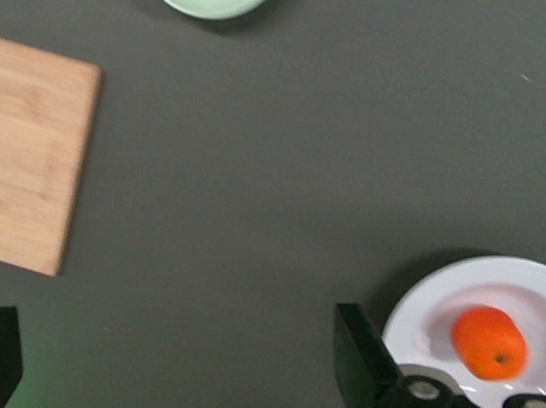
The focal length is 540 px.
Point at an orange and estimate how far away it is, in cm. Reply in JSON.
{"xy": [488, 339], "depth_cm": 51.5}
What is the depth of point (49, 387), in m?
0.641
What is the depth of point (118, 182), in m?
0.579
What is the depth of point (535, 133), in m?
0.526
